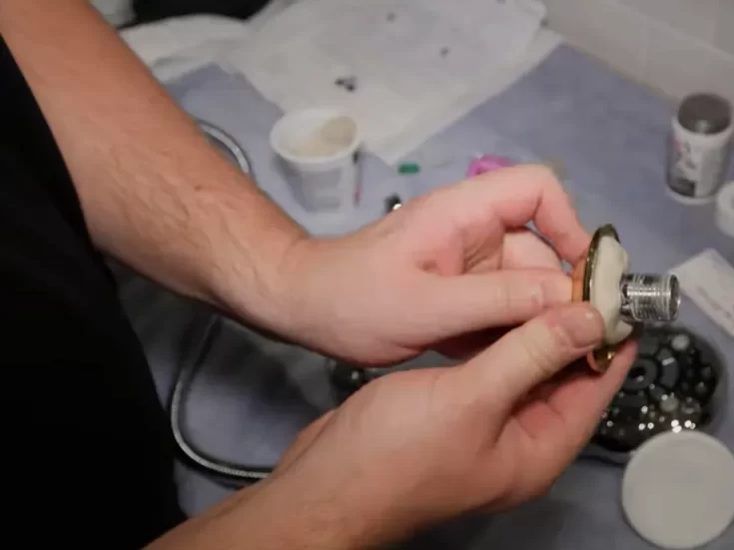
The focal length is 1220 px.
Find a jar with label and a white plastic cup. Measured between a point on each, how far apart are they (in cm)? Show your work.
Jar with label: pixel (699, 149), depth: about 91.3 cm
White plastic cup: pixel (320, 167), depth: about 93.6 cm
Difference in the image plane: about 28.8 cm
Depth difference = 93.6 - 91.3 = 2.3 cm
Distance = sqrt(difference in the image plane^2 + depth difference^2) = sqrt(28.8^2 + 2.3^2) = 28.9 cm
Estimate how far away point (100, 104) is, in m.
0.729
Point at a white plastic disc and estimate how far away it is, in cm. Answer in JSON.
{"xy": [681, 489], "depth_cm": 79.1}
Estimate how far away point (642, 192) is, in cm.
97.1
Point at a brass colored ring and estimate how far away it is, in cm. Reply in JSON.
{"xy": [586, 290], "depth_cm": 65.8}
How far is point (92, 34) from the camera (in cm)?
74.5
